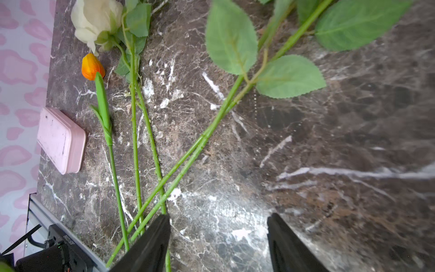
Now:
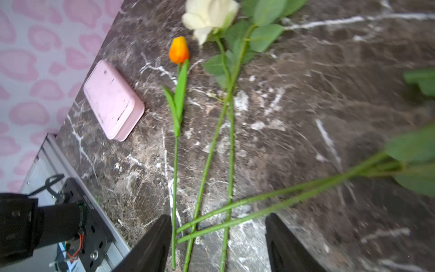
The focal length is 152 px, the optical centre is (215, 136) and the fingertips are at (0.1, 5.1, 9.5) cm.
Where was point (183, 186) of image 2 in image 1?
[128, 188]
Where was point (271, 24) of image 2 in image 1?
[137, 5]
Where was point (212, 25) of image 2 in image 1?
[100, 30]
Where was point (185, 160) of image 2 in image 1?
[124, 164]
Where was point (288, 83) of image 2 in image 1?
[176, 52]
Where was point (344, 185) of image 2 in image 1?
[236, 121]
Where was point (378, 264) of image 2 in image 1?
[276, 181]
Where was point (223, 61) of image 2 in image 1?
[124, 59]
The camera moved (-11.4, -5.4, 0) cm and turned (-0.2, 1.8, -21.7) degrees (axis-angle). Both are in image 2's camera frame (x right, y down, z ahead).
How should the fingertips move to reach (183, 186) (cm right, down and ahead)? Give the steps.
In image 1: (128, 188)
Lens distortion: small
Corrected for the turn = (128, 188) rotated by (0.2, -1.8, 21.7) degrees = (108, 151)
Shift in x = 108 − 183 = -75 px
Pixels from centre = 108 − 215 = -107 px
Depth = (focal length × move right − pixels from centre × move ahead) / shift = (152 × (-11.4) − (-107) × 0) / (-75) = (-1732.8 − 0) / (-75) = -1732.8 / (-75) = 23.1 cm
Right of the camera ≈ -4.8 cm
Down from the camera ≈ 7.1 cm
From the fingertips = (right, down, depth) − fingertips = (-4.8, 7.1, 23.1) − (0.1, 5.1, 9.5) = (-4.9, 2.0, 13.6) cm
Between the fingers? no
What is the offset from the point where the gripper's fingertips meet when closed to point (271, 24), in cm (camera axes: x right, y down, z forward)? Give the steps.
In image 1: (137, 5)
Lens distortion: small
Corrected for the turn = (137, 5) rotated by (0.2, -1.8, 21.7) degrees = (186, -18)
Shift in x = 186 − 271 = -85 px
Pixels from centre = 186 − 215 = -29 px
Depth = (focal length × move right − pixels from centre × move ahead) / shift = (152 × (-11.4) − (-29) × 0) / (-85) = (-1732.8 − 0) / (-85) = -1732.8 / (-85) = 20.4 cm
Right of the camera ≈ 7.4 cm
Down from the camera ≈ -14.0 cm
From the fingertips = (right, down, depth) − fingertips = (7.4, -14.0, 20.4) − (0.1, 5.1, 9.5) = (7.3, -19.1, 10.9) cm
Between the fingers? no
